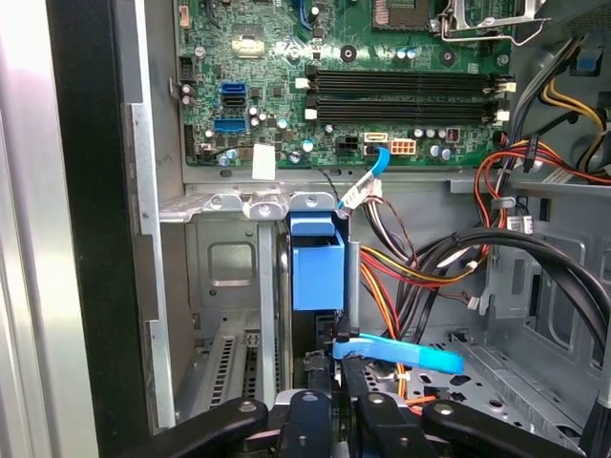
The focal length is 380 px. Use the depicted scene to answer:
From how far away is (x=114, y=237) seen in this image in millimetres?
130

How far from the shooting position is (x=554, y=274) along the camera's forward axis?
0.748 feet

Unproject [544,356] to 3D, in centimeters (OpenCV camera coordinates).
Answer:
(17.0, 8.7, 26.6)

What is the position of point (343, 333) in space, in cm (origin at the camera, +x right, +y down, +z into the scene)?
(1.7, 4.5, 16.9)

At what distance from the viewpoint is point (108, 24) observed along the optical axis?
4.69 inches

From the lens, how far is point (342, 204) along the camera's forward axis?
24.6 cm

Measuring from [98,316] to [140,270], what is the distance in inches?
0.84

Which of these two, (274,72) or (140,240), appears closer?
(140,240)

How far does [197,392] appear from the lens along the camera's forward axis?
0.232 m

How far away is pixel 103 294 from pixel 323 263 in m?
0.083

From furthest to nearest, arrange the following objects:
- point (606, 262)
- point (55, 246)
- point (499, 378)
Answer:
point (55, 246) > point (499, 378) > point (606, 262)

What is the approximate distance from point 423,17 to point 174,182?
222mm

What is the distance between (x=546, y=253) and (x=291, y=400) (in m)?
0.193

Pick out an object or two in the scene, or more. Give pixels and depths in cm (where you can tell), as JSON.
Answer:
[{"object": "disk", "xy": [315, 272], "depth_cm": 15.6}, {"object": "light blue flat cable", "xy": [401, 355]}, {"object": "green motherboard", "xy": [286, 76], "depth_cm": 28.1}]

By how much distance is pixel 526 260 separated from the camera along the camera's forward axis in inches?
10.83

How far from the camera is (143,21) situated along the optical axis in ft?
0.416

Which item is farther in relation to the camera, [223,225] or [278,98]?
[223,225]

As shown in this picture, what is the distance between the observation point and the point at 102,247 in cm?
13.0
